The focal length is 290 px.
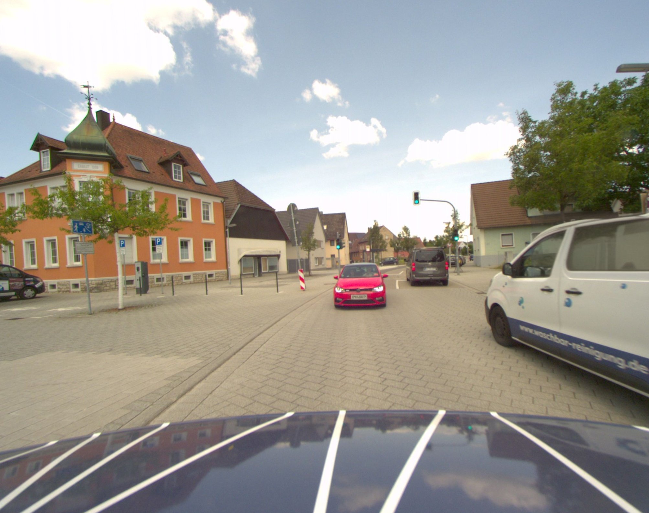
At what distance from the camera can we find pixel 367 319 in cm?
800

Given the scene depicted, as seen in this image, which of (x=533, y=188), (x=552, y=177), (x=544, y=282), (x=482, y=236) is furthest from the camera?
(x=482, y=236)

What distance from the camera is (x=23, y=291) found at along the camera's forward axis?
16641mm

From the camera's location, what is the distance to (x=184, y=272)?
2409cm

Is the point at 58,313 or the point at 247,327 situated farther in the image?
the point at 58,313

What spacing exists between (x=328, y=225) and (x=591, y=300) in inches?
2058

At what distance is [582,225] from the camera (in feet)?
89.1

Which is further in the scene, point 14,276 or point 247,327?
point 14,276

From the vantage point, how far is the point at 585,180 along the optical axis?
7361mm

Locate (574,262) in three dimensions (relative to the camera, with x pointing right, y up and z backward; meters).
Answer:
(2.91, -0.07, -3.22)

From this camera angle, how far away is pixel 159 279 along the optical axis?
73.7ft

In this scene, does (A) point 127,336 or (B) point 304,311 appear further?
(B) point 304,311

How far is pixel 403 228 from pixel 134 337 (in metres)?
56.9

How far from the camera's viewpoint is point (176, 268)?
2360 cm

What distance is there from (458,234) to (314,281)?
12679 mm

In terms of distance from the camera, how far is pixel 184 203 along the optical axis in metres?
24.9

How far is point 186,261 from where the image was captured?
2458cm

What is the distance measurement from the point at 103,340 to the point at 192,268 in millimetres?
18413

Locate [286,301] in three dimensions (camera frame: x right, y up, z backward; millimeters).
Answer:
(-1461, -1821, -11833)

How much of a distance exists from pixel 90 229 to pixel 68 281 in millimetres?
12615

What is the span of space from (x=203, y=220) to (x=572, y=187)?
81.7ft

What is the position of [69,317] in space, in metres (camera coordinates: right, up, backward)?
(-8.94, -2.17, -10.94)

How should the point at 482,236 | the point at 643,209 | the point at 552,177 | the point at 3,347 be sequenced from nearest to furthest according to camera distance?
the point at 643,209, the point at 3,347, the point at 552,177, the point at 482,236
